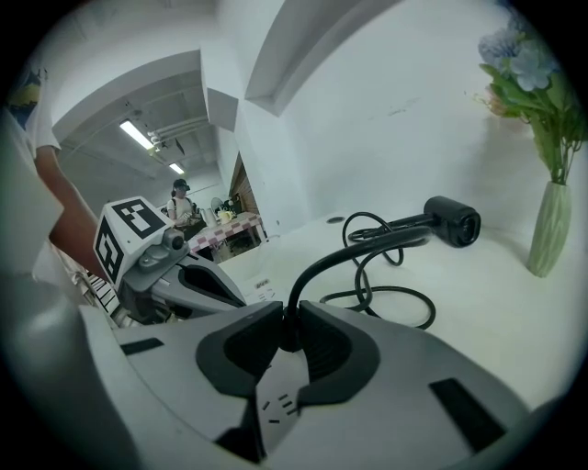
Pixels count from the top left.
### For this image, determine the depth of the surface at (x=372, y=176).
roughly 15.7 inches

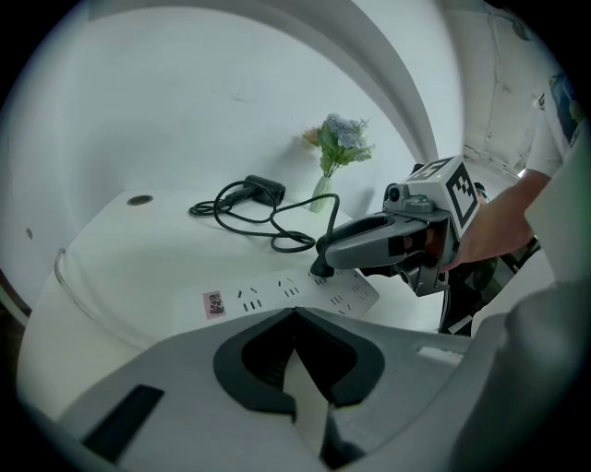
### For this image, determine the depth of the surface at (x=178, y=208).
roughly 10.5 inches

